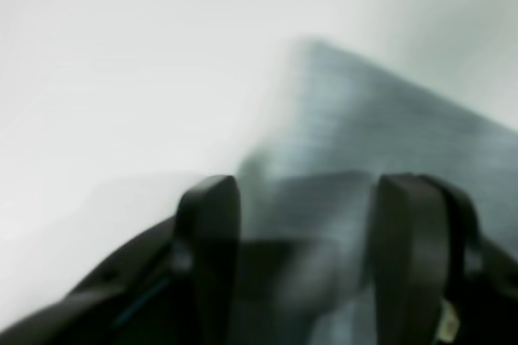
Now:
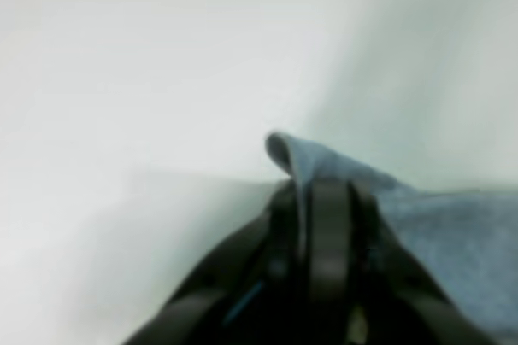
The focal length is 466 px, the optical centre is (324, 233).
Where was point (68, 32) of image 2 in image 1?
[84, 28]
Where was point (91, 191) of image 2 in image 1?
[79, 241]
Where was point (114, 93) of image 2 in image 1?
[132, 118]
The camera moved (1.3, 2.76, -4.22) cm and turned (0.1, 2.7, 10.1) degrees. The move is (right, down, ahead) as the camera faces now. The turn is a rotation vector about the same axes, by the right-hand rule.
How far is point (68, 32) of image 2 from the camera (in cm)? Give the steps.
Same point in image 1: (84, 28)
Lens distortion: small
Corrected for the turn = (84, 28) rotated by (-0.1, -2.7, -10.1) degrees = (22, 72)
Shift in x = 22 - 68 = -46 px
Pixels from centre = 22 - 324 = -302 px
Depth = (focal length * move right - pixels from centre * move ahead) / shift = (466 * 1.3 - (-302) * (-4.22)) / (-46) = (605.8 - 1274.44) / (-46) = -668.64 / (-46) = 14.5 cm
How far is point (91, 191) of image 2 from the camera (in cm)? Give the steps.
Same point in image 1: (79, 241)
Lens distortion: small
Corrected for the turn = (79, 241) rotated by (-0.1, -2.7, -10.1) degrees = (56, 288)
Shift in y = 288 - 191 = 97 px
Pixels from centre = 288 - 233 = 55 px
Depth = (focal length * move down - pixels from centre * move ahead) / shift = (466 * 2.76 - 55 * (-4.22)) / 97 = (1286.16 - (-232.1)) / 97 = 1518.26 / 97 = 15.7 cm
